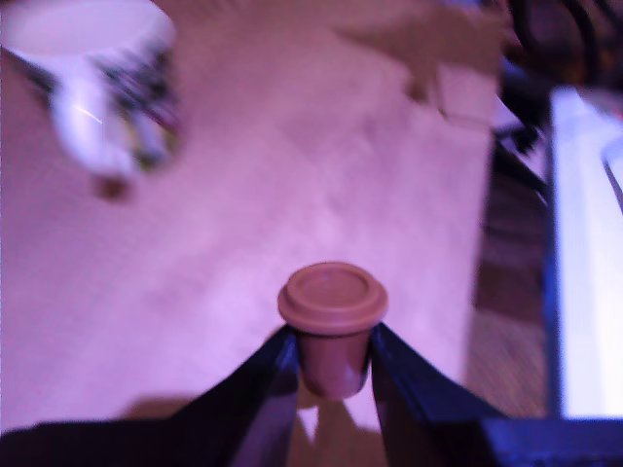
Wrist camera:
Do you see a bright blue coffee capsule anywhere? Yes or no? no
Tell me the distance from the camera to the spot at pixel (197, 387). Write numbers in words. twenty-three centimetres
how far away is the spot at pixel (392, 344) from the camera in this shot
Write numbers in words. eleven centimetres
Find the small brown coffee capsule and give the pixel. (333, 298)
